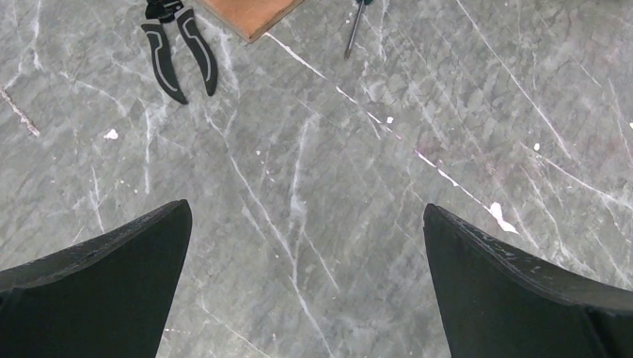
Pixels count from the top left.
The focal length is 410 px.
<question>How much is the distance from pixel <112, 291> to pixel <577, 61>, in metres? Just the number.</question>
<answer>0.478</answer>
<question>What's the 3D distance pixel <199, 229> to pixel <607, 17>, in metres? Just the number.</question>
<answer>0.486</answer>
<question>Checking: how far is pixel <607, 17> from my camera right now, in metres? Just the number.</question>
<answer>0.436</answer>
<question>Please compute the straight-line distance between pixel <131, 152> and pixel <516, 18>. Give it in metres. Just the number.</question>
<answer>0.420</answer>
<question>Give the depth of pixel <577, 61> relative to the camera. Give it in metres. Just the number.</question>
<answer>0.415</answer>
